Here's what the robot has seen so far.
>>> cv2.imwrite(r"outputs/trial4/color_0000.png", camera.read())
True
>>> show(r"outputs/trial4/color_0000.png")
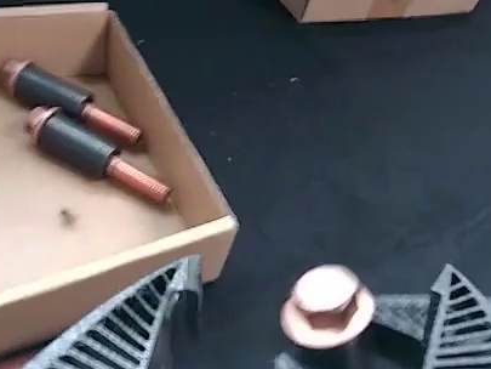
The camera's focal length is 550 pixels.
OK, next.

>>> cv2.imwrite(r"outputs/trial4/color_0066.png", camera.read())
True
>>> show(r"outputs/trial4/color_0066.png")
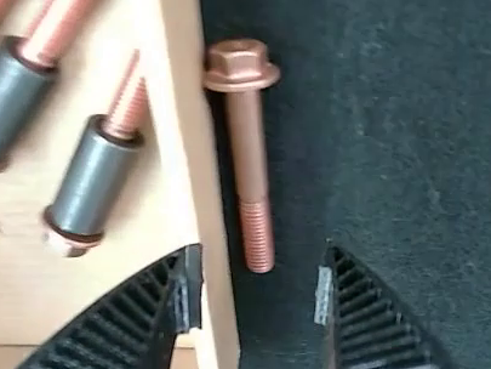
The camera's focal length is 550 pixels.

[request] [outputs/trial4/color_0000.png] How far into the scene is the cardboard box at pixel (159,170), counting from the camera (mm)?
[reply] 274 mm
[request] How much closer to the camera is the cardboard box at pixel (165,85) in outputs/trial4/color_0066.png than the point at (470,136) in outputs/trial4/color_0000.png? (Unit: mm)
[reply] 222 mm
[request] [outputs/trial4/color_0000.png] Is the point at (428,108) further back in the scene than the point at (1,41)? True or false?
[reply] True
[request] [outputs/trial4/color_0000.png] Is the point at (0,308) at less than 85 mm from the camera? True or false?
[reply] False
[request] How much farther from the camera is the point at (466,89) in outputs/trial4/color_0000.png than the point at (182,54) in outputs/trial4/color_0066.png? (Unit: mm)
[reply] 237 mm
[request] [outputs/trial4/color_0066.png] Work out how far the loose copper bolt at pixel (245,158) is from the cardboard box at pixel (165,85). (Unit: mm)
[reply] 48 mm
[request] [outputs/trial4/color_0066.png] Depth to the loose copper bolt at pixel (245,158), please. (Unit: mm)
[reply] 164 mm
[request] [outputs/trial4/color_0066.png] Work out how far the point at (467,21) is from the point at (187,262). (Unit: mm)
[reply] 94 mm
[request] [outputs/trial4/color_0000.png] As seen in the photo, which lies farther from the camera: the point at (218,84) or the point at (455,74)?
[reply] The point at (455,74)
